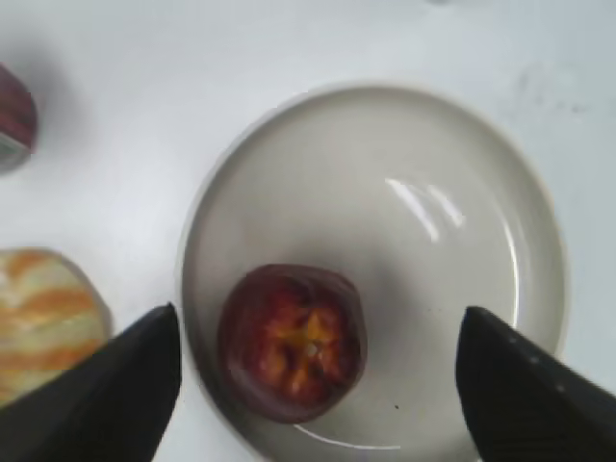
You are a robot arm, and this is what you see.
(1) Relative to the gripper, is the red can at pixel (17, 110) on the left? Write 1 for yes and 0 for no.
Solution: 1
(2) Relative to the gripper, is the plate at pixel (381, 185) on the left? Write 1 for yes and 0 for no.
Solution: 0
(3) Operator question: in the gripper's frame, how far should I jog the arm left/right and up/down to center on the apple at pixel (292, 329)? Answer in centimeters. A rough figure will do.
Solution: Left by 1 centimeter; down by 4 centimeters.
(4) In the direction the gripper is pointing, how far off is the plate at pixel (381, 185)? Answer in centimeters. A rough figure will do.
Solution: 16 centimeters.
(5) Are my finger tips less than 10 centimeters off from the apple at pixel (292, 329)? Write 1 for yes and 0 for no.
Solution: 1
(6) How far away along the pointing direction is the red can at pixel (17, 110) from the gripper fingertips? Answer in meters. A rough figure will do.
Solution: 0.12 meters.
